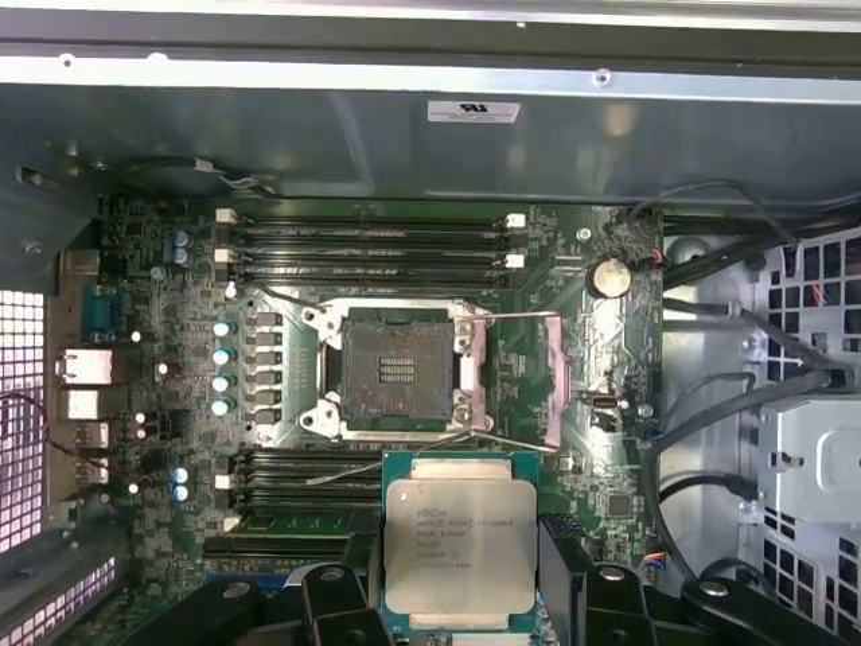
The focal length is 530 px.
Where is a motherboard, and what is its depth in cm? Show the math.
Pixel: (293, 343)
Opposite edges: (66, 420), (657, 420)
Apparent size = 657 - 66 = 591 px
Actual size ~ 30.6 cm
Depth = focal length * actual size / apparent size = 530 * 30.6 / 591 = 27.4 cm
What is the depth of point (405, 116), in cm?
18.2
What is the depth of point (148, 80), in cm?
13.6
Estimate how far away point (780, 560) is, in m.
0.282
